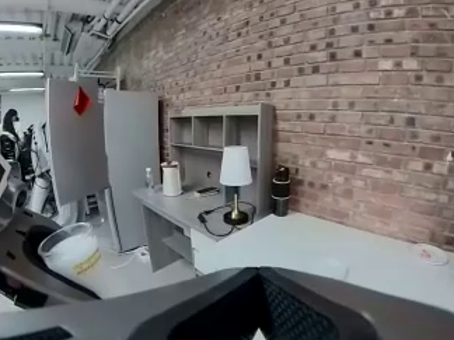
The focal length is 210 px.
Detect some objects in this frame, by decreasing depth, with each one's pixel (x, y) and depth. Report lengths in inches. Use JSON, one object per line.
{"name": "grey partition panel", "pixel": [131, 118], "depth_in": 64.7}
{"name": "paper towel roll", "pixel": [171, 175], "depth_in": 52.2}
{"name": "grey partition panel", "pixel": [77, 144], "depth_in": 48.8}
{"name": "white table lamp", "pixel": [236, 170], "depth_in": 38.2}
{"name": "white plate", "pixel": [429, 253], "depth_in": 26.6}

